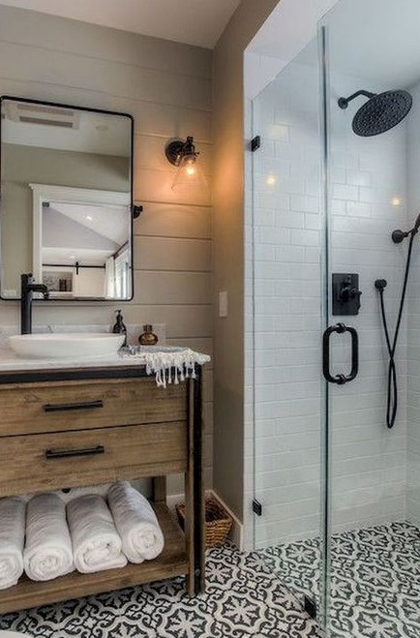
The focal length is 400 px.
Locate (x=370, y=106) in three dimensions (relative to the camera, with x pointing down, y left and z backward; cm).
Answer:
(-97, -72, -188)

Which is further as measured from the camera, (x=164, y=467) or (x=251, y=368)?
(x=251, y=368)

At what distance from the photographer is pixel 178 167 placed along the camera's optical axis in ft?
6.87

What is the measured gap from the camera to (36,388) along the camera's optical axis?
131cm

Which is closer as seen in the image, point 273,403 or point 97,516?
point 97,516

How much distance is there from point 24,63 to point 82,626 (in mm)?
2392

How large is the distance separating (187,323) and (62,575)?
49.0 inches

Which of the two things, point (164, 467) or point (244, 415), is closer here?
point (164, 467)

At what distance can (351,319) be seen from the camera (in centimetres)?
193

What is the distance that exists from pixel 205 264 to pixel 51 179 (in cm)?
87

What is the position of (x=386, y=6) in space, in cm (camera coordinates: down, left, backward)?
(-125, -71, -168)

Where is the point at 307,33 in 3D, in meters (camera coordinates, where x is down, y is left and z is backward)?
(-1.23, -0.41, -1.77)

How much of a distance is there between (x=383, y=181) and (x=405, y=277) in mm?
477

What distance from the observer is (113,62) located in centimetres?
201

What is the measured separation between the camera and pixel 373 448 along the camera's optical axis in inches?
78.0

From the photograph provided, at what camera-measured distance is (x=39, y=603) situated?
1.33 meters

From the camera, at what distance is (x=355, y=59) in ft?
6.03

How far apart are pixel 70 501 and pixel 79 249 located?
1.19 m

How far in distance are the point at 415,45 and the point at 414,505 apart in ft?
6.97

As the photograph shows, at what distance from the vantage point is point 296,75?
1798 millimetres

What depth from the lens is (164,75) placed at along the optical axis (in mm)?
2103
